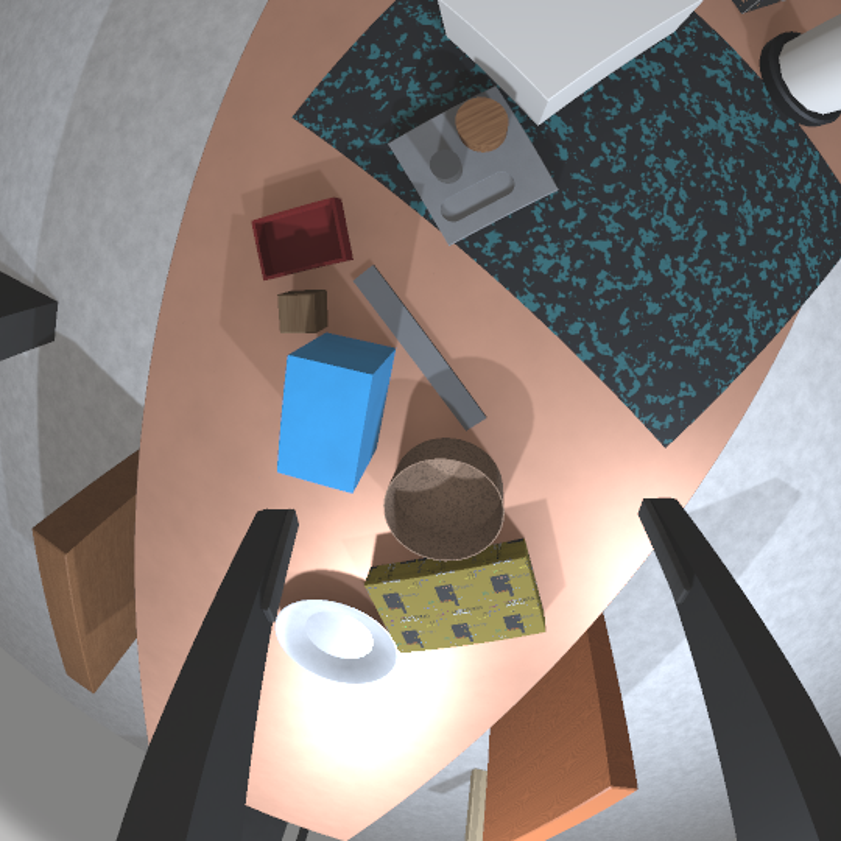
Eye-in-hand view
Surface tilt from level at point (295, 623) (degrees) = 28°
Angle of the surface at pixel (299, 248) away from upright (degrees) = 90°
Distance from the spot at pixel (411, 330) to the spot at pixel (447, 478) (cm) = 14 cm
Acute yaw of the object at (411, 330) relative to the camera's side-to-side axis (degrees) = 53°
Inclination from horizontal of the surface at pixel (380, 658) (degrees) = 29°
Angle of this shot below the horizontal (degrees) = 67°
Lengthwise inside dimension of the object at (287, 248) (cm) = 7 cm
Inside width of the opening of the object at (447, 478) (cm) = 10 cm
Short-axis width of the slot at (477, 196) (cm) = 2 cm
